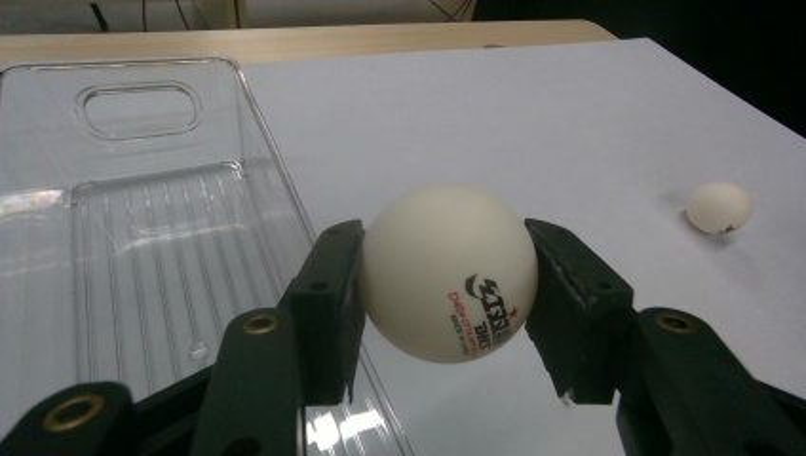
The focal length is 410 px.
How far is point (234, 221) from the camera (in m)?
0.24
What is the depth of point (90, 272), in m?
0.20
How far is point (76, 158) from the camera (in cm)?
22.3
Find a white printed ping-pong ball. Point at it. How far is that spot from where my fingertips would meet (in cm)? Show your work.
Where the fingertips would meet: at (438, 255), depth: about 11.4 cm
White printed ping-pong ball: at (721, 204), depth: about 29.9 cm
Forward = object depth - fingertip depth = 29.9 - 11.4 = 18.5 cm
Right of the fingertips: about 22.3 cm
Down from the fingertips: about -2.5 cm
Straight-line distance = sqrt(forward^2 + right^2 + down^2) = sqrt(18.5^2 + 22.3^2 + (-2.5)^2) = 29.1 cm
